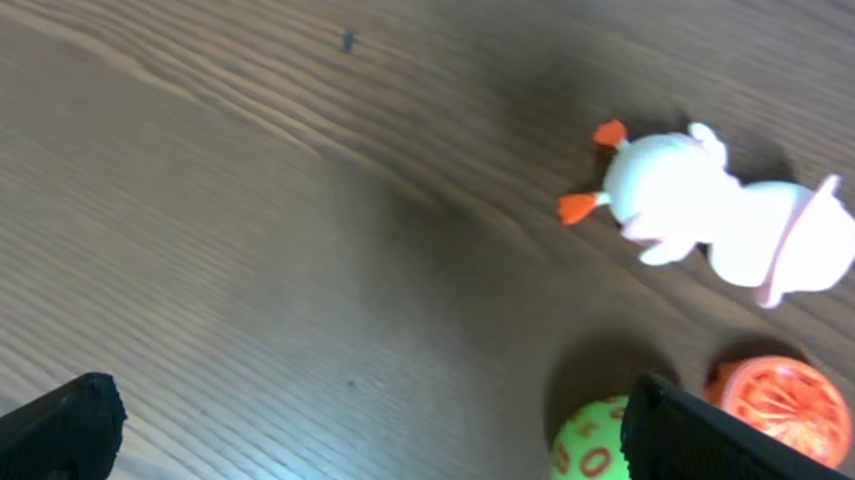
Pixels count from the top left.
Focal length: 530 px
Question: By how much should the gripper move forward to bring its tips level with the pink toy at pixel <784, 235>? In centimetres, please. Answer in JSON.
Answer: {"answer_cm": 13.3}

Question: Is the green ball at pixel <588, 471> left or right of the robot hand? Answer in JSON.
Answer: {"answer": "right"}

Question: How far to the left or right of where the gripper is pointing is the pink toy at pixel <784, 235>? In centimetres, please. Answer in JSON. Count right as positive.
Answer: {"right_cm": 18.6}

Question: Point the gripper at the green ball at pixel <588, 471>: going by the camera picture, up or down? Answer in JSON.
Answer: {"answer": "down"}

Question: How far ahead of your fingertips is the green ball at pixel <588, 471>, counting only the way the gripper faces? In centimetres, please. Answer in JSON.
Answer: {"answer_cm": 7.2}

